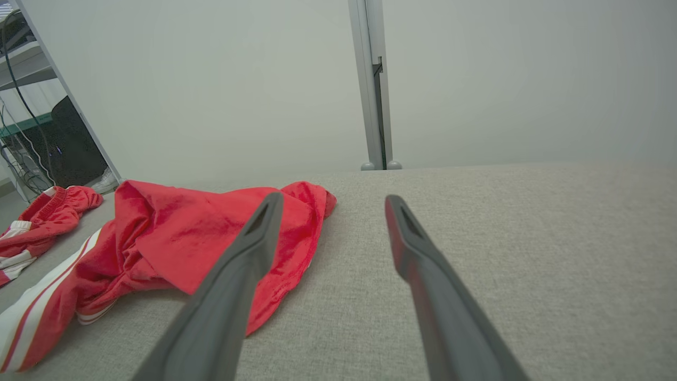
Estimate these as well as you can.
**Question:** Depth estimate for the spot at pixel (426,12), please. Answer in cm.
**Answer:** 50.1 cm

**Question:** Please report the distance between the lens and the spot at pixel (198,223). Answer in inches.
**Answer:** 8.6 in

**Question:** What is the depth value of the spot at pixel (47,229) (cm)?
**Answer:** 36.4 cm

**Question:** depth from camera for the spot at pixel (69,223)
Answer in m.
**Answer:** 0.396 m

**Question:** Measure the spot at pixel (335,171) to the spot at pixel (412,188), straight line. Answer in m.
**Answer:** 0.411 m

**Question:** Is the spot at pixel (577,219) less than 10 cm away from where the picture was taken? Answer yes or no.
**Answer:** no

